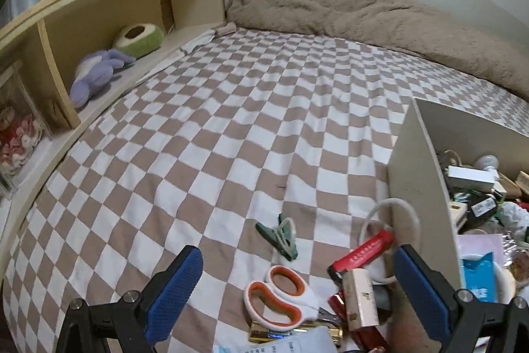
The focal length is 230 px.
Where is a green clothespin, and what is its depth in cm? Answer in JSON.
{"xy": [280, 236], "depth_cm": 22.6}
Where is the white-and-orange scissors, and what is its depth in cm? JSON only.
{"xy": [301, 305], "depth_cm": 17.9}
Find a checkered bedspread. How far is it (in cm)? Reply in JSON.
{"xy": [259, 125], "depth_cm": 35.0}
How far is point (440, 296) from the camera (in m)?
0.064
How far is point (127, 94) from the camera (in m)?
0.386
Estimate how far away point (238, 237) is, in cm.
22.9
